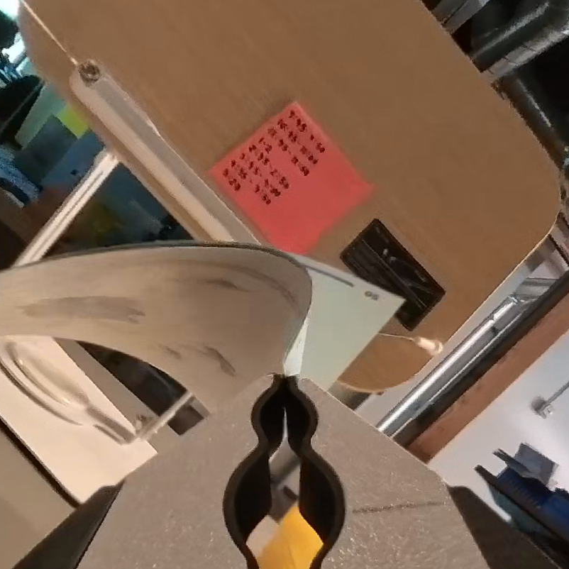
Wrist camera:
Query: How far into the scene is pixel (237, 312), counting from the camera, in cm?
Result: 15.8 cm
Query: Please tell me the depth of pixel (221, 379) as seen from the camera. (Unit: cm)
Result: 16.5 cm
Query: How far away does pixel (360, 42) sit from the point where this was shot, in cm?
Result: 44.1 cm
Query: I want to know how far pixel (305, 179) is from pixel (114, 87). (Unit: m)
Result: 0.124 m
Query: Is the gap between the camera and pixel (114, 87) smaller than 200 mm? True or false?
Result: false
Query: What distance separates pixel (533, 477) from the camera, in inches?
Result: 88.1 in
